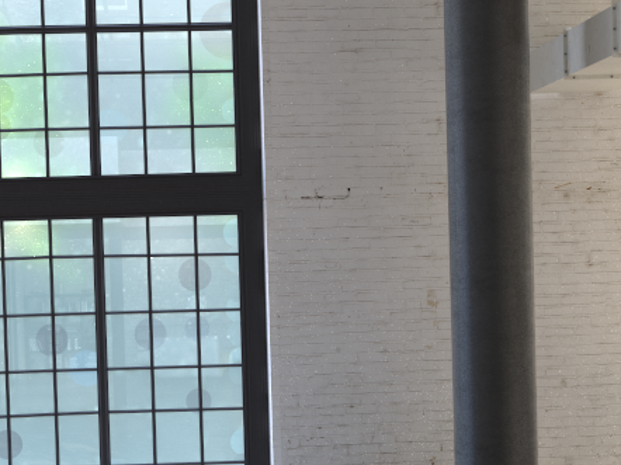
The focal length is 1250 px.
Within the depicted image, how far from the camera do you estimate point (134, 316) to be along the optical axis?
9276 mm

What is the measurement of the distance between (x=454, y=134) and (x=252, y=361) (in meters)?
2.46

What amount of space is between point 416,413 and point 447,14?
2.94 meters

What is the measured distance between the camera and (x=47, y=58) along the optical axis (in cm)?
924

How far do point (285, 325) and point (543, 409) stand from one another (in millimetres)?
2010

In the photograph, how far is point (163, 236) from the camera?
932cm

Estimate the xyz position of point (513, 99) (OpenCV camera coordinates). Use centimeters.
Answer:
(125, -82, 789)

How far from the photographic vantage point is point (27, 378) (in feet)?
30.1

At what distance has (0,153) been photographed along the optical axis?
30.1 feet

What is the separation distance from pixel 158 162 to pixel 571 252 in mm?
3133

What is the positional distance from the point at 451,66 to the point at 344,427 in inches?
110

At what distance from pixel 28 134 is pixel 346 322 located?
274cm

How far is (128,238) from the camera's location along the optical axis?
9.28 m

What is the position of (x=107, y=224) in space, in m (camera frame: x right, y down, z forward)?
(-1.52, -0.06, 9.27)

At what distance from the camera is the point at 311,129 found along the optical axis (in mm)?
9158

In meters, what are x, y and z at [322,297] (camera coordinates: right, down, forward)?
(0.08, 0.47, 9.14)

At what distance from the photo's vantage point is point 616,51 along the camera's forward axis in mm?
7624

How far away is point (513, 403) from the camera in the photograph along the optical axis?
784 cm
